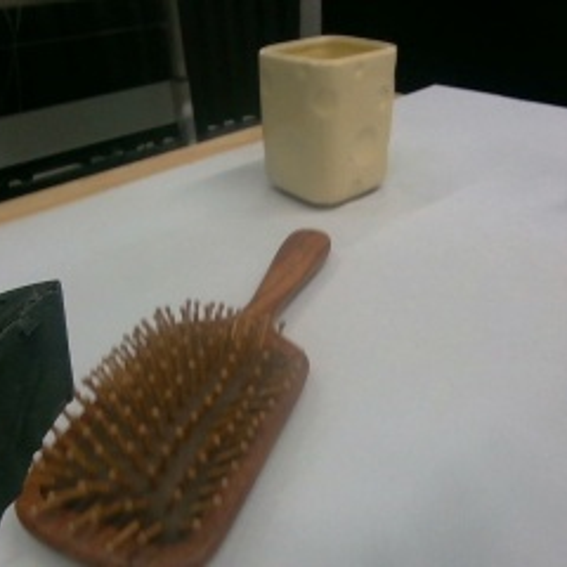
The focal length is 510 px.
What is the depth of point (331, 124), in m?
0.364
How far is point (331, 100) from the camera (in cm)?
35.6
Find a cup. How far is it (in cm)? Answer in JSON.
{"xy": [327, 74], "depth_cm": 34.6}
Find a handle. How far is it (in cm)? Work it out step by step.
Pixel: (303, 253)
Edges: (270, 264), (304, 285)
Apparent span = sqrt((304 - 270)^2 + (285 - 264)^2) = 40 px
Physical span: about 2.5 cm
Depth = focal length * physical span / apparent span = 510 * 2.5 / 40 = 31.9 cm
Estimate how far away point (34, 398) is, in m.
0.079
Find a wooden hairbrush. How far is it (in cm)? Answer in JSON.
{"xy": [150, 459], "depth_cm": 18.2}
